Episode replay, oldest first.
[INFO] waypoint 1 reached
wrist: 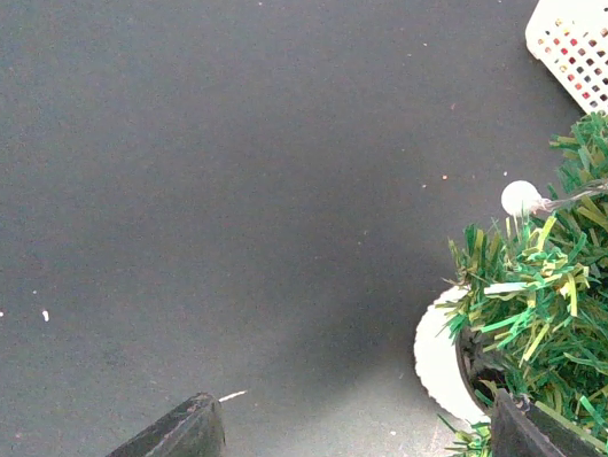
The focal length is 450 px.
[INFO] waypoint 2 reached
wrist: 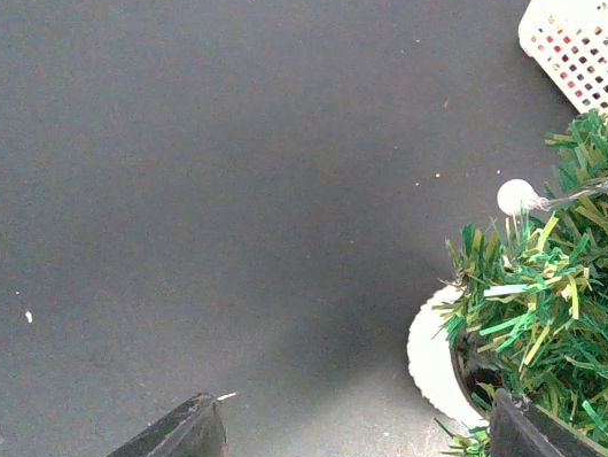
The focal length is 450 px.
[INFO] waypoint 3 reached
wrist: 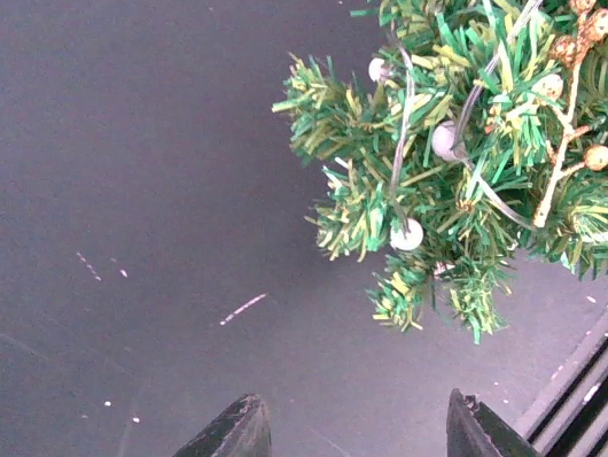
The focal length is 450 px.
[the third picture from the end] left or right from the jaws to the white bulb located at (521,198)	right
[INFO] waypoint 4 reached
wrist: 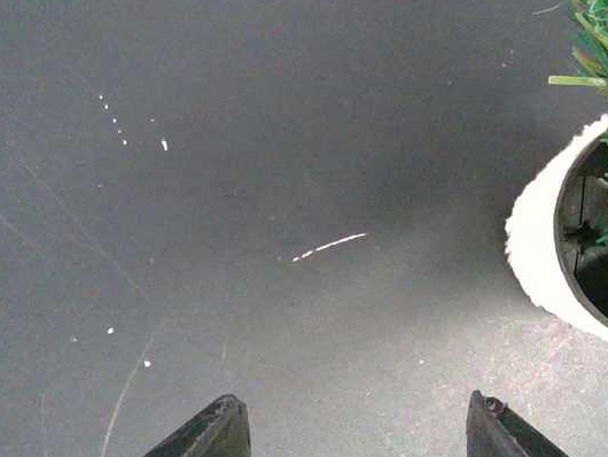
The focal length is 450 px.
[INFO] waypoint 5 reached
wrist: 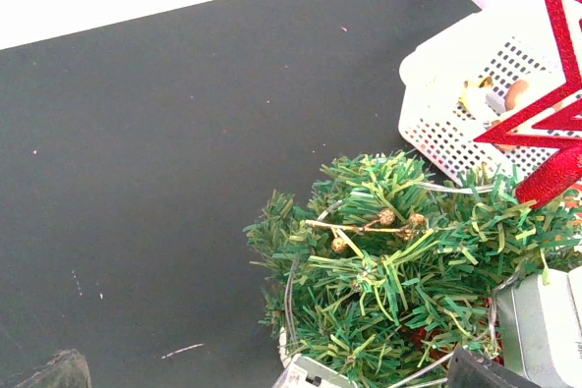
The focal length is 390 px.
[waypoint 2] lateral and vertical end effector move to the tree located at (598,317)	right 0.06 m and up 0.01 m
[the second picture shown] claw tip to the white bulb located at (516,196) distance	0.14 m
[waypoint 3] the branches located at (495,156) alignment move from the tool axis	right 0.04 m and up 0.04 m
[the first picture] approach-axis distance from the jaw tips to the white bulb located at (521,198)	0.12 m
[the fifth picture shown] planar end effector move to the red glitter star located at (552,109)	right 0.09 m and up 0.06 m
